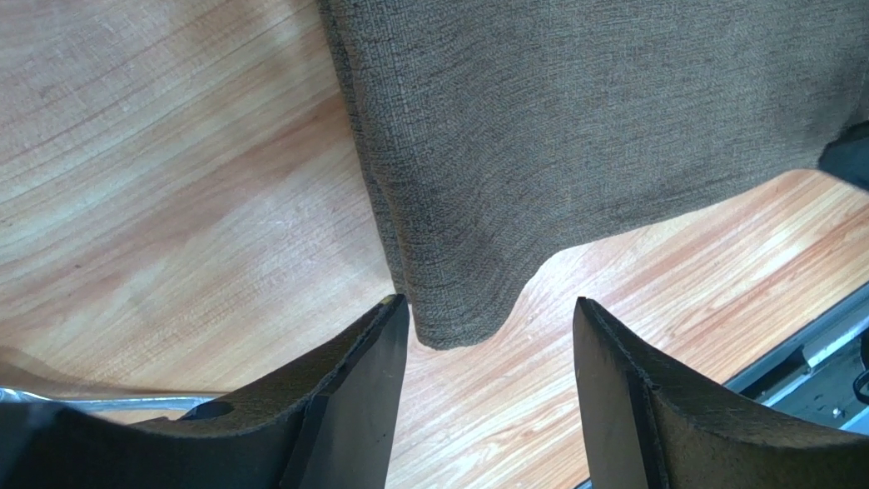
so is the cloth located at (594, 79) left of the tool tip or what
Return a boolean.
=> False
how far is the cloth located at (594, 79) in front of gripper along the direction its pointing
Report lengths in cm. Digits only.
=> 8.4
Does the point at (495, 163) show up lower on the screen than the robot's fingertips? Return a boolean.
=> False
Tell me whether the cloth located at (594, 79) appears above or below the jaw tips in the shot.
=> Above
